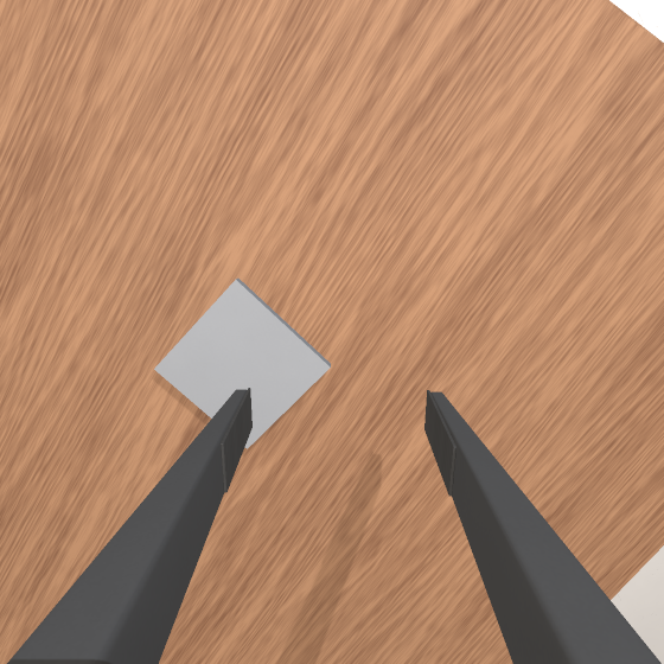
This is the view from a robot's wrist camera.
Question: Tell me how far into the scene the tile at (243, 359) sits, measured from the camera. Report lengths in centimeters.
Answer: Estimated at 18 cm.

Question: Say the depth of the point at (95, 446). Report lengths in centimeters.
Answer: 20 cm from the camera.

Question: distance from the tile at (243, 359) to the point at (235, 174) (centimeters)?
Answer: 7 cm

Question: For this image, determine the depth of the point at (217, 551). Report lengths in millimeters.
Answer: Estimated at 207 mm.

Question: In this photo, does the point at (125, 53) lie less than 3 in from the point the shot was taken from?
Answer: no

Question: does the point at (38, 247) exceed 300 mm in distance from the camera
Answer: no

